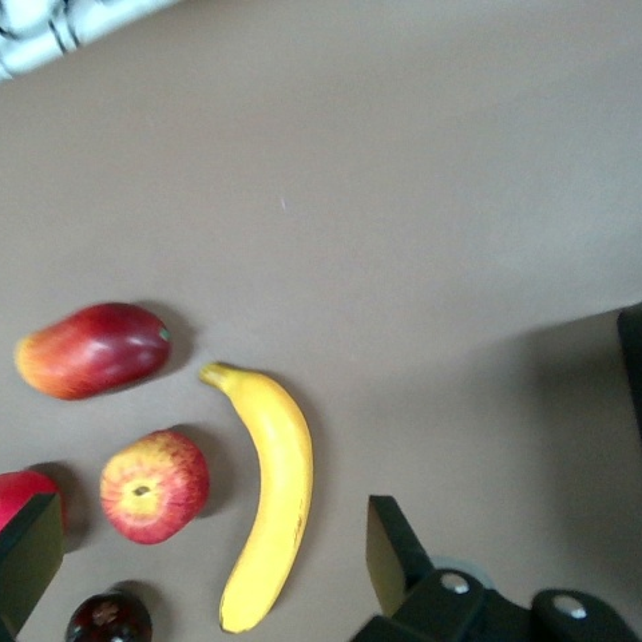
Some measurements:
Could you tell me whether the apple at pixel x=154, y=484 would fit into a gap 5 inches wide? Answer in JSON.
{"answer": true}
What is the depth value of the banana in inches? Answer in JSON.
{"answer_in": 13.7}
